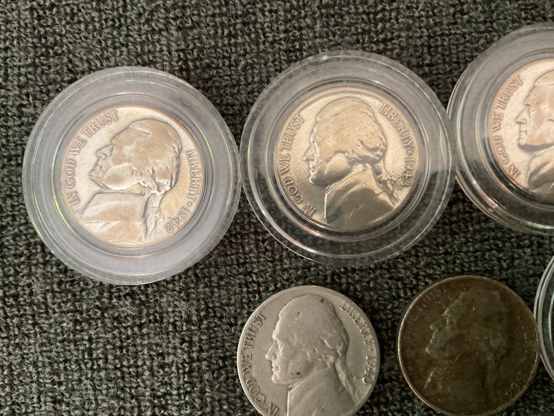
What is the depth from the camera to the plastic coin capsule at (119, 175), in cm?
7.0
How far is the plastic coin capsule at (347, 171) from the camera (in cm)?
7.0
